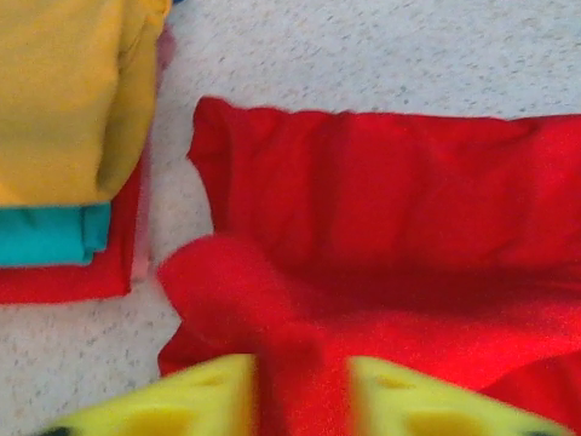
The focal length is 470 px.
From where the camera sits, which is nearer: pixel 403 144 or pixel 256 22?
pixel 403 144

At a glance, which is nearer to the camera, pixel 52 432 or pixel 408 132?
pixel 52 432

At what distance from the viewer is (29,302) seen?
249 mm

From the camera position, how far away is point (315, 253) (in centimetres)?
26.9

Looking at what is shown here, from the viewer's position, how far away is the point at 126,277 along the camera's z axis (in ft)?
0.830

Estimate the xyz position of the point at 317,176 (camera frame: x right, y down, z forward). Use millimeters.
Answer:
(16, -25, 282)

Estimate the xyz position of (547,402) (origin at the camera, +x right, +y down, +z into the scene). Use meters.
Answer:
(0.123, 0.088, 0.223)

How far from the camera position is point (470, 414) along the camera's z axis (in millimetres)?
69

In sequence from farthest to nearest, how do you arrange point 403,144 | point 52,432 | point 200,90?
point 200,90 → point 403,144 → point 52,432

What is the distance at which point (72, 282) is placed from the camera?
246 millimetres

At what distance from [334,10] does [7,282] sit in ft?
0.975

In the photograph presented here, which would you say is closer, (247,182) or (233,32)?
(247,182)

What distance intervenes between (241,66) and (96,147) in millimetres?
180

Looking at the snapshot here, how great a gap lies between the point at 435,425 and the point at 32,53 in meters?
0.242

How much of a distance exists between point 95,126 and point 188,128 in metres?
0.125

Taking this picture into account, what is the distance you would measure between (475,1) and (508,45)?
52 mm

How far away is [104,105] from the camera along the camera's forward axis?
0.704ft

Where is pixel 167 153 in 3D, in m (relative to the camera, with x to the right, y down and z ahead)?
(-0.083, -0.044, 0.320)

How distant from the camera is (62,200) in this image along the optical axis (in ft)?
0.656

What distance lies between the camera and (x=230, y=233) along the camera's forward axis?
27.2cm

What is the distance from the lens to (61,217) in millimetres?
228

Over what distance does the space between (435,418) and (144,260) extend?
227 mm

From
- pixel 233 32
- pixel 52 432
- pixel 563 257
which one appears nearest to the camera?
pixel 52 432
